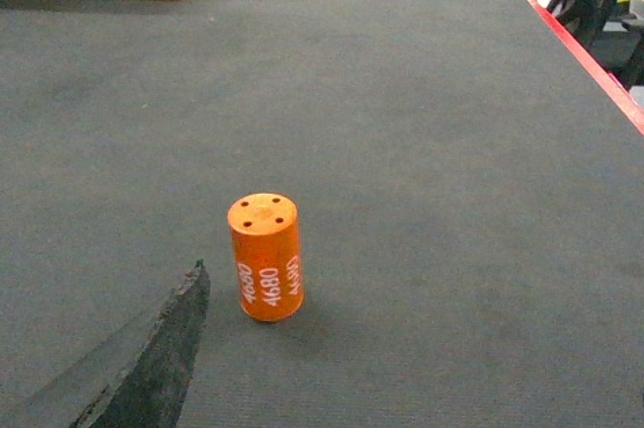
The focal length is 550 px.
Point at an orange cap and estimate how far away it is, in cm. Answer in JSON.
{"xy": [266, 258], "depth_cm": 35.0}
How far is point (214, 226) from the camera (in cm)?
47.5
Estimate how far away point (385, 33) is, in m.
0.990
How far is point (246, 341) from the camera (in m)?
0.367
